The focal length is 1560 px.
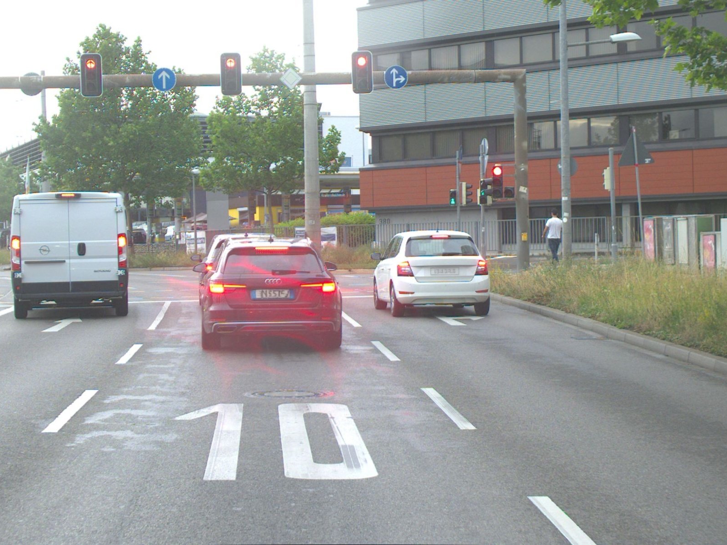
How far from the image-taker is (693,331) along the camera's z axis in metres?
19.5

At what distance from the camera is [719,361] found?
16.9 m

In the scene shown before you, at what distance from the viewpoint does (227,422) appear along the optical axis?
1215 cm

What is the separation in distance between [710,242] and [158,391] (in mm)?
16667

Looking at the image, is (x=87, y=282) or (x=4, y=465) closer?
(x=4, y=465)

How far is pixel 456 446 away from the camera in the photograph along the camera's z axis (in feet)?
35.9

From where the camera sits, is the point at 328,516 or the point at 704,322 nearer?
the point at 328,516

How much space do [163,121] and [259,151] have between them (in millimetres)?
6847

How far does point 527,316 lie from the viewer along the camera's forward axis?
25348 mm

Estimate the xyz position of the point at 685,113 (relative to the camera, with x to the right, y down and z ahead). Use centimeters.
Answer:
(1531, -749, 7422)

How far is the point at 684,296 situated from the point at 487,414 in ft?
30.9

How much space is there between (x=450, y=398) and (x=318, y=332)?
5.84m

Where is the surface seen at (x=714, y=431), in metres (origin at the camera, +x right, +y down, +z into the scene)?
(2.67, 1.20, 11.89)

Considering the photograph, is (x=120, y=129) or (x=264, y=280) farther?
(x=120, y=129)

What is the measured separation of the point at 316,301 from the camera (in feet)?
62.4

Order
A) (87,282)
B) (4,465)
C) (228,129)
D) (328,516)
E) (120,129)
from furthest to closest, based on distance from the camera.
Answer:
1. (120,129)
2. (228,129)
3. (87,282)
4. (4,465)
5. (328,516)

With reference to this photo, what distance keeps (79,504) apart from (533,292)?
2161cm

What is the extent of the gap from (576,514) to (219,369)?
28.2ft

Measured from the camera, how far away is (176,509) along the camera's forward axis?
8.51 meters

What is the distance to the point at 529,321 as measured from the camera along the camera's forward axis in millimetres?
24150

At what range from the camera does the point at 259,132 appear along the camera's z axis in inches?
2515

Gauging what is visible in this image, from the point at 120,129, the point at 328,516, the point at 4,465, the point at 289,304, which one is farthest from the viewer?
the point at 120,129

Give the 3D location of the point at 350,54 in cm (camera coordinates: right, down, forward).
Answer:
(-33, -539, 3876)
